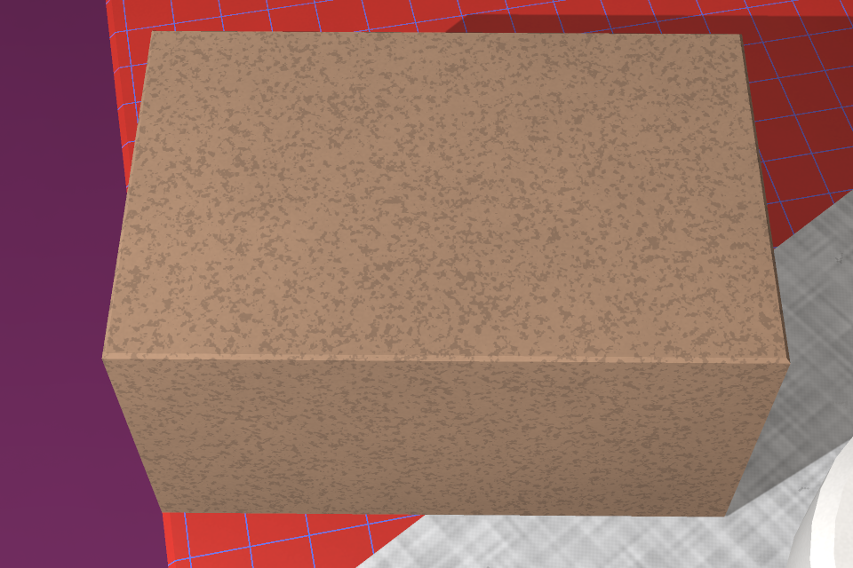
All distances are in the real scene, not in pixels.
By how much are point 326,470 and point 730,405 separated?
90 mm

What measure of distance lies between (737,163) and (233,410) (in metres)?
0.118

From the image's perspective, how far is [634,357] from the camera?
275 millimetres

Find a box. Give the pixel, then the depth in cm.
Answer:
(446, 274), 28.6 cm

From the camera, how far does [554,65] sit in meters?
0.316

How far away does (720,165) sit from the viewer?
30.0cm

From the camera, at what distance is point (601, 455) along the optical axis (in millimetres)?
310

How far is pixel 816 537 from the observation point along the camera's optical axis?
0.302 metres

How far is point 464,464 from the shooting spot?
0.315m

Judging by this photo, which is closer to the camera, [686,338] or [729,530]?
[686,338]

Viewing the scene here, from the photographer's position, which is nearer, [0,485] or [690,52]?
[690,52]

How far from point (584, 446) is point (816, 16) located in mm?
185

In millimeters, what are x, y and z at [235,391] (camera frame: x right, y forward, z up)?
(-39, 287, -22)

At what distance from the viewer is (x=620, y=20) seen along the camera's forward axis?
425mm

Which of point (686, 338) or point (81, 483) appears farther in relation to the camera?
point (81, 483)

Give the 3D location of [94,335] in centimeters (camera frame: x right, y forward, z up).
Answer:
(-25.4, 109.0, -4.0)

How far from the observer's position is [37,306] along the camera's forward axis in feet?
3.622

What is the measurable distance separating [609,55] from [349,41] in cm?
5.8
